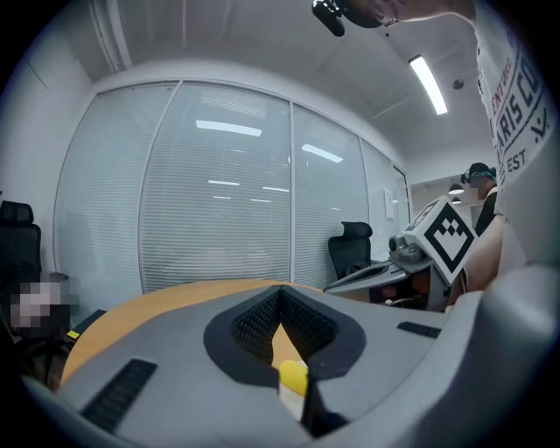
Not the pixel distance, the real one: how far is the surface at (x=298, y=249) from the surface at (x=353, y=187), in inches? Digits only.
37.1
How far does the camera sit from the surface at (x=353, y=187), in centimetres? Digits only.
131.6
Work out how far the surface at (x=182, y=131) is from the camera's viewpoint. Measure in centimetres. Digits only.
71.2
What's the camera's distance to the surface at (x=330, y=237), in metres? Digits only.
1.132
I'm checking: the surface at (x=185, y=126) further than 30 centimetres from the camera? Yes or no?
Yes.
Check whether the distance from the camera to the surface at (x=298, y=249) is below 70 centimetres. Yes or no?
No.
